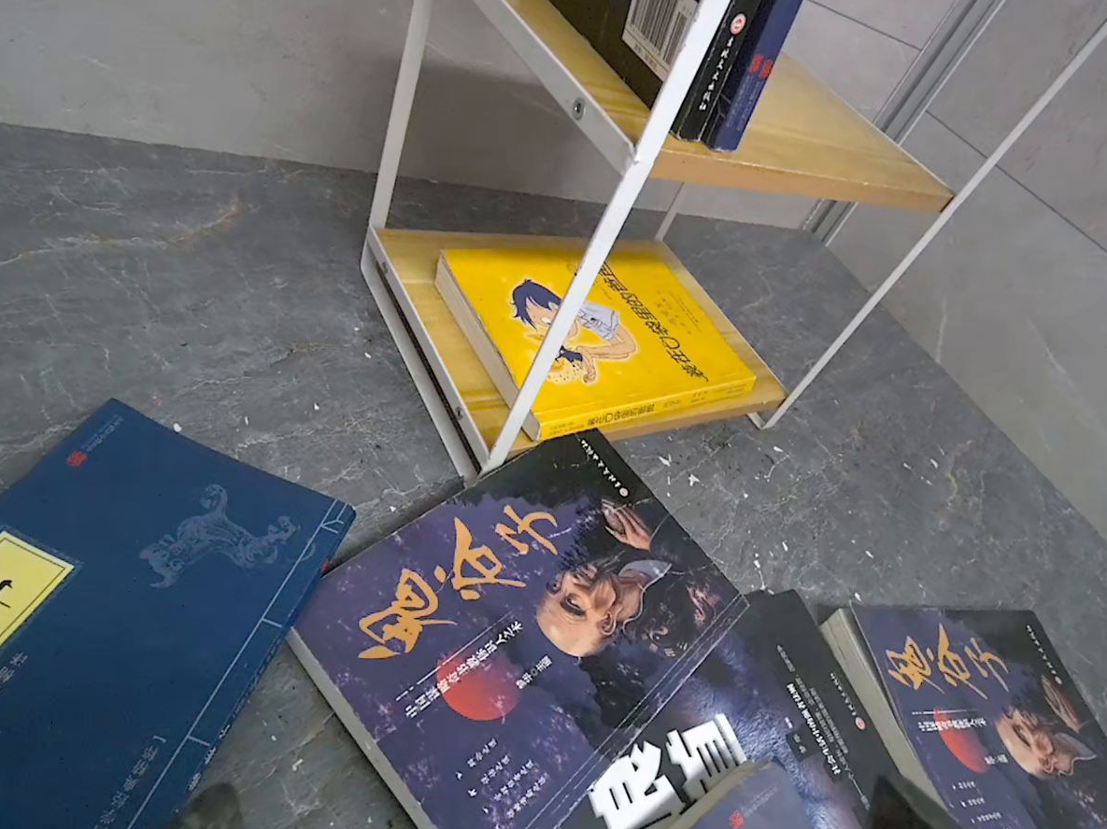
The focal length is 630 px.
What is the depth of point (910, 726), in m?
0.37
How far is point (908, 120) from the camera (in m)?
0.82
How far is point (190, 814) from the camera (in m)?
0.08
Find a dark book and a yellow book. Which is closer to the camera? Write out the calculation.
Dark book: at (512, 632), depth ~ 30.3 cm
Yellow book: at (648, 360), depth ~ 44.3 cm
Compare the depths: 30.3 < 44.3
Closer to the camera: dark book
